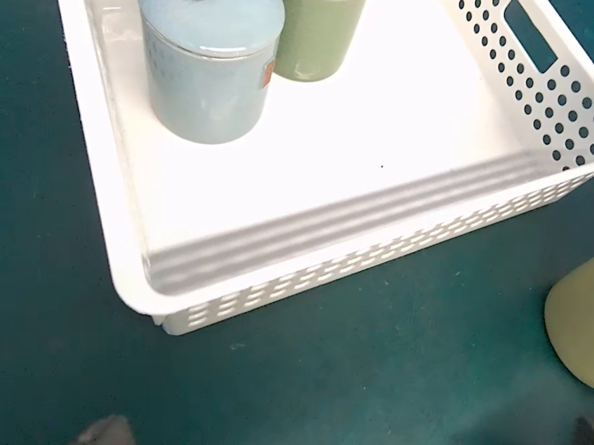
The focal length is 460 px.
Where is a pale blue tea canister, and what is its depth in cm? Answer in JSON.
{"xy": [211, 2], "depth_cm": 24.0}
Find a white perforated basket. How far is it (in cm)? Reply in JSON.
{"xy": [442, 138], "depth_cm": 36.2}
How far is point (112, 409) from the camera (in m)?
0.222
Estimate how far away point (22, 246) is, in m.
0.244
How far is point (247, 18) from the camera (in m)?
0.245
